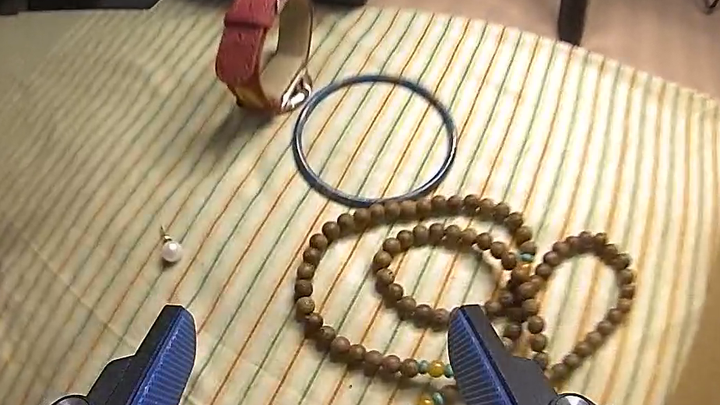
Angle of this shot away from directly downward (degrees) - 29°
